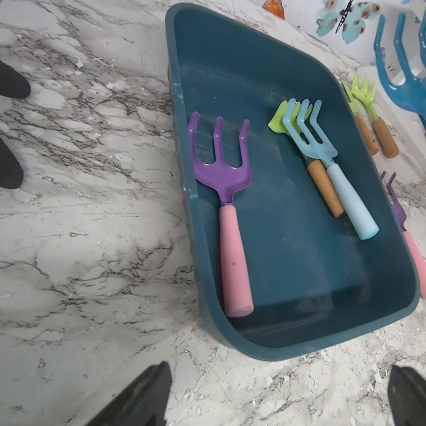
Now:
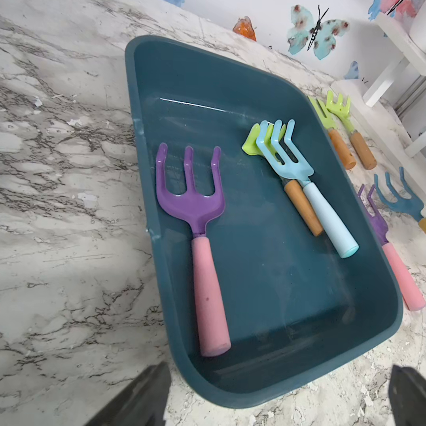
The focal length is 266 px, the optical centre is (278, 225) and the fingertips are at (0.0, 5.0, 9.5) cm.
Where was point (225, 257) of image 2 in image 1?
[248, 228]
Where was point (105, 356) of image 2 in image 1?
[138, 306]
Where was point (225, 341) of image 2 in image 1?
[248, 304]
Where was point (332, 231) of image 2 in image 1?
[353, 213]
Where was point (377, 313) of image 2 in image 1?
[393, 295]
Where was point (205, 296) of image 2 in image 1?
[232, 260]
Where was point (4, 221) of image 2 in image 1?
[49, 173]
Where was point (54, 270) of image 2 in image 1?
[93, 223]
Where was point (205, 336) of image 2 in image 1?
[230, 298]
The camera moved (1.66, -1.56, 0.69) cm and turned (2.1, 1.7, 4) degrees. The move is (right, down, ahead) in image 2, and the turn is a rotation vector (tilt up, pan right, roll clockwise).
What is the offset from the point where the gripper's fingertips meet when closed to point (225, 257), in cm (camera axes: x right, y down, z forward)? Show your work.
In image 1: (248, 228)
Lens distortion: small, but non-square pixels can throw off triangulation
Depth ≈ 28.3 cm
Right of the camera ≈ -5.6 cm
Down from the camera ≈ 3.1 cm
From the fingertips = (right, down, depth) - fingertips = (-5.6, 3.1, 28.3) - (0.0, 5.0, 9.5) = (-5.6, -1.9, 18.8) cm
Between the fingers? no
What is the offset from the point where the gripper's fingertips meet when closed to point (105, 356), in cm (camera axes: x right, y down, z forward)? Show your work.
In image 1: (138, 306)
Lens distortion: small, but non-square pixels can throw off triangulation
Depth ≈ 19.8 cm
Right of the camera ≈ -12.9 cm
Down from the camera ≈ 9.1 cm
From the fingertips = (right, down, depth) - fingertips = (-12.9, 9.1, 19.8) - (0.0, 5.0, 9.5) = (-12.9, 4.1, 10.3) cm
Between the fingers? no
